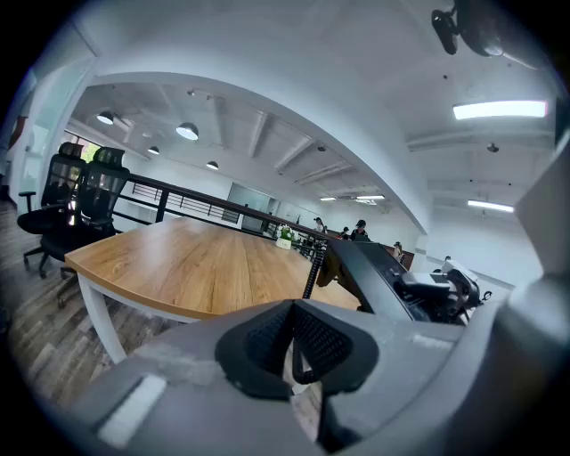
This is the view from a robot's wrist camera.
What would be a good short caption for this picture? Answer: Fisheye view of a bright office
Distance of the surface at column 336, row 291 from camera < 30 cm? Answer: No
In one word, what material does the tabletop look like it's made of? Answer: Wood
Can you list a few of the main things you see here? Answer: Wooden table, black chairs, railing, ceiling lights
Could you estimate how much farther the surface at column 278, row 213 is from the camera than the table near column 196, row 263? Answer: With the table near column 196, row 263 set to zero depth, the surface at column 278, row 213 sits at 518.0 cm.
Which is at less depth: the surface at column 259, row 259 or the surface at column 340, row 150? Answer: Of the surface at column 259, row 259 and the surface at column 340, row 150, the lower depth value goes to the surface at column 259, row 259.
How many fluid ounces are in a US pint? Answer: 16 fluid ounces
